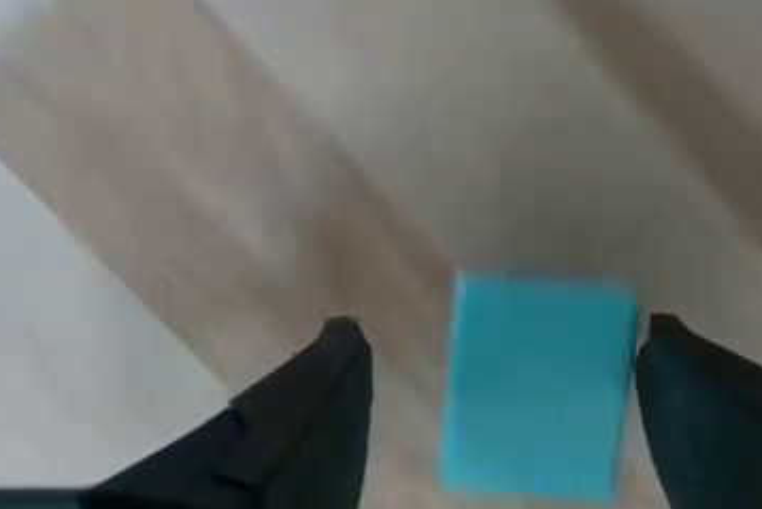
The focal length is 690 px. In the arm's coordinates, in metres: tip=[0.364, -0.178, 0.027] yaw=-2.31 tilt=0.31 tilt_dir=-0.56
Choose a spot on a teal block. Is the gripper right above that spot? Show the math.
Teal block: at (539, 384)
Spot straight below the gripper: (502, 356)
Offset right in the image ≈ 0.006 m
Offset up in the image ≈ -0.004 m
Image right, in the arm's axes = (cos(yaw), sin(yaw)) = (cos(-2.31), sin(-2.31)) = (-0.674, -0.739)
Image up, in the arm's axes = (-sin(yaw), cos(yaw)) = (0.739, -0.674)
Move = offset right * image right + offset up * image up = 0.006 * (-0.674, -0.739) + (-0.004) * (0.739, -0.674) = (-0.007, -0.002) m
New position = tip + move = (0.364, -0.178) + (-0.007, -0.002) = (0.357, -0.180) m
Length of the move = sqrt((-0.007)^2 + (-0.002)^2) = 0.007 m
Lined up (within 0.02 m)? 0.007 < 0.02, so yes
